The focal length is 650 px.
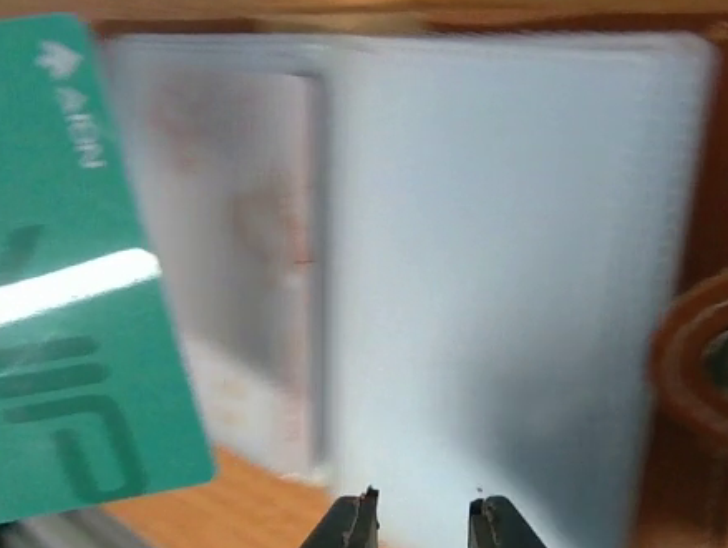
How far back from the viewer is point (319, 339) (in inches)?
5.14

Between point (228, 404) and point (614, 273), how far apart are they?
0.338ft

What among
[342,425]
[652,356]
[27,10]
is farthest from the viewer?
[27,10]

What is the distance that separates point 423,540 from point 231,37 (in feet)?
0.347

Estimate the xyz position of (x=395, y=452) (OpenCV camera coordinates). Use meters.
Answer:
(0.006, 0.034, 0.122)

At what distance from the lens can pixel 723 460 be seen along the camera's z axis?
0.091 meters

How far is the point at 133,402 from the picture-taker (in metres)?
0.120

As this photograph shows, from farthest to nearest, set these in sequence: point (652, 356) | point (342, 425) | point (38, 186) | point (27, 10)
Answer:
point (27, 10)
point (342, 425)
point (38, 186)
point (652, 356)

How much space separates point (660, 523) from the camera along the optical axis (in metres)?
0.095

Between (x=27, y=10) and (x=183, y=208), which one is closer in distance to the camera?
(x=183, y=208)

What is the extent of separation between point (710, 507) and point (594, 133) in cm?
6.0

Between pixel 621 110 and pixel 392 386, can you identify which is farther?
pixel 392 386

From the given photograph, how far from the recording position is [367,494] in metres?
0.130

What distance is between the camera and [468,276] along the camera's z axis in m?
0.100

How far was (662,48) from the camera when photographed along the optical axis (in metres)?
0.072

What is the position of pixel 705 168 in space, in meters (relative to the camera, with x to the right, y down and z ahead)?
(0.040, -0.012, 0.074)

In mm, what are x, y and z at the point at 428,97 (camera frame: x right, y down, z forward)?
(10, -27, 99)

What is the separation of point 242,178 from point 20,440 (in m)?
0.063

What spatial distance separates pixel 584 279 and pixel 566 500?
3.7cm

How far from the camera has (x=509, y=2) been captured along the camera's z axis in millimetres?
101

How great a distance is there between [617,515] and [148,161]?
123 millimetres

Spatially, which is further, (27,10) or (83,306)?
(27,10)

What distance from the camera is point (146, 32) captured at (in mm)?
160
